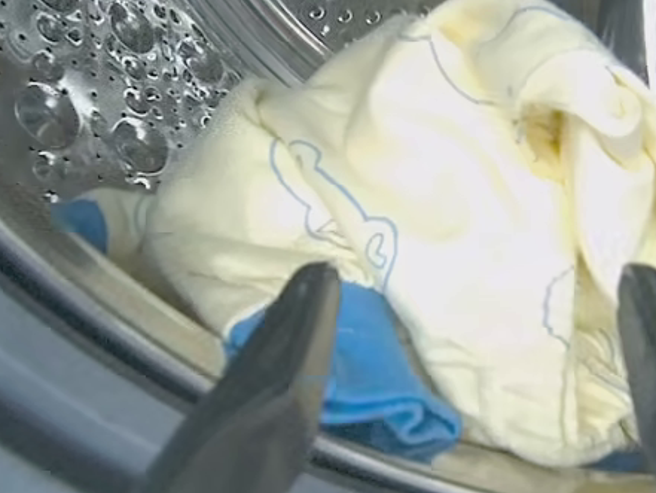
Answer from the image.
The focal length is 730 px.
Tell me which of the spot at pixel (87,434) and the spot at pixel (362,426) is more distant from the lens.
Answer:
The spot at pixel (362,426).
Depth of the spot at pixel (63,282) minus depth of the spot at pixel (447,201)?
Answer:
About -4.0cm.
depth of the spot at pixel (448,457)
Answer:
About 17.0cm.
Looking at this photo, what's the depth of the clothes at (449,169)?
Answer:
About 18.0cm.
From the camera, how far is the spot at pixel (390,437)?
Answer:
About 17.2cm.
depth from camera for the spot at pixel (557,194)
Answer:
About 17.8cm.
